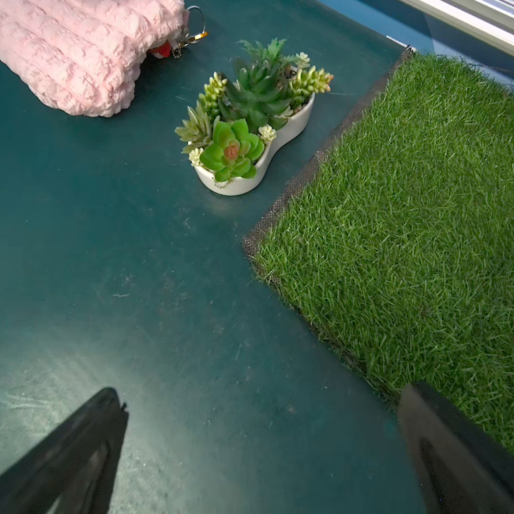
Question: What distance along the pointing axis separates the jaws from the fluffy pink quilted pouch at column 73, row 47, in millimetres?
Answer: 288 millimetres.

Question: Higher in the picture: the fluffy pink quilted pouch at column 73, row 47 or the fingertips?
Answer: The fluffy pink quilted pouch at column 73, row 47.

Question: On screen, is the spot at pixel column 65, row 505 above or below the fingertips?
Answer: Below.

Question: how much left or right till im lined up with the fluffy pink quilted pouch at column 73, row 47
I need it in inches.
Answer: 7.5 inches to the left.

